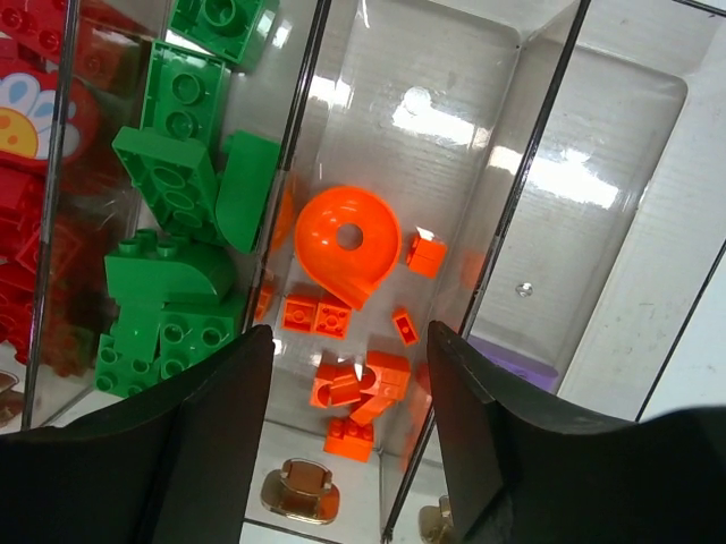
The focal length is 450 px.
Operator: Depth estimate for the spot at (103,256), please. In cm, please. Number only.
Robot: 20.5
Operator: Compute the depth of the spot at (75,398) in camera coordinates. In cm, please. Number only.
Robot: 21.5
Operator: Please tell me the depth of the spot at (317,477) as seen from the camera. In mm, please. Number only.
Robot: 215
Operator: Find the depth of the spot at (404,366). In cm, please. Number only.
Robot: 22.3
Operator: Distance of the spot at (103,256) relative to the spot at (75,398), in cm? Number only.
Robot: 7.2
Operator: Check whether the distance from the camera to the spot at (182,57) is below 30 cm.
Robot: Yes
